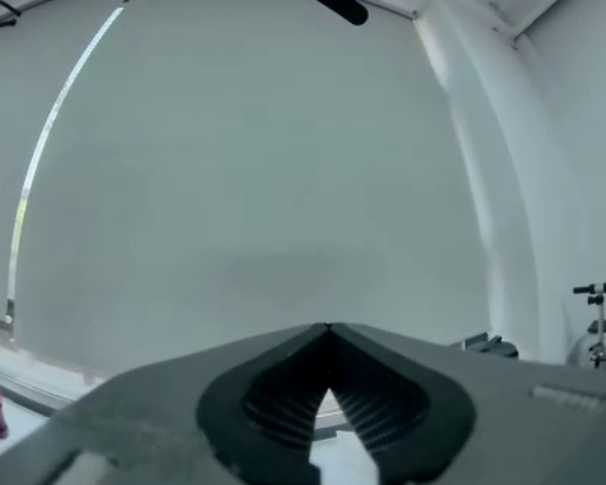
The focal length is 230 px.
i need the depth for the spot at column 154, row 29
Measure in meters. Roughly is fine. Leave out the unit.
0.63

What depth would a depth sensor at the camera report for the spot at column 212, row 257 (meters)? Roughly is fine. Leave out the unit.
0.60

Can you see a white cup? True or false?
False.

Locate a grey blind and estimate the distance from the camera (meters).
column 254, row 163, 0.65 m

